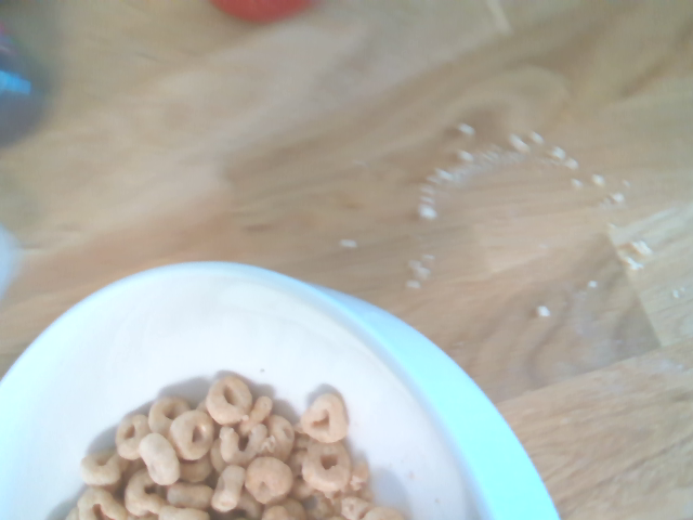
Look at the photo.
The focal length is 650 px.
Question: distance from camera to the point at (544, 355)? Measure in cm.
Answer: ~27.0 cm

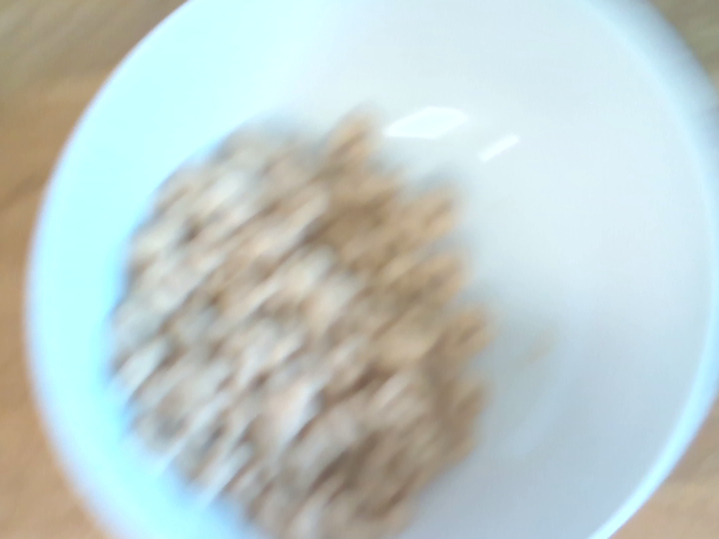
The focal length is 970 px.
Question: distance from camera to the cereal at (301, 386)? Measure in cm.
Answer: ~24.7 cm

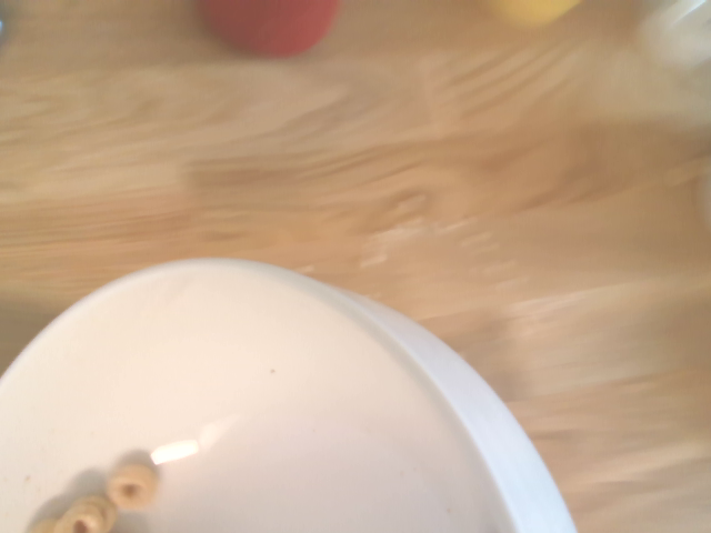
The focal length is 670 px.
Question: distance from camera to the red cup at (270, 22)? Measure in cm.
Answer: ~34.3 cm

